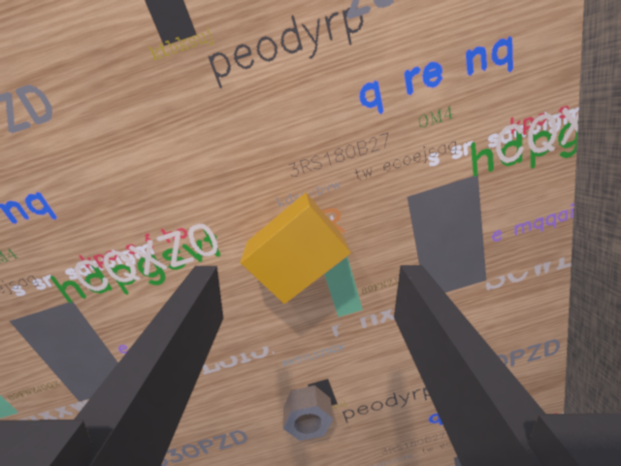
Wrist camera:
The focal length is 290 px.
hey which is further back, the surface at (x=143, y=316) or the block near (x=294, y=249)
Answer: surface at (x=143, y=316)
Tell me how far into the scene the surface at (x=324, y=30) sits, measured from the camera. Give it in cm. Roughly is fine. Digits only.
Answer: 14
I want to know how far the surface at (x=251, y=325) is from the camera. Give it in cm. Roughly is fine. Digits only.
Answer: 19
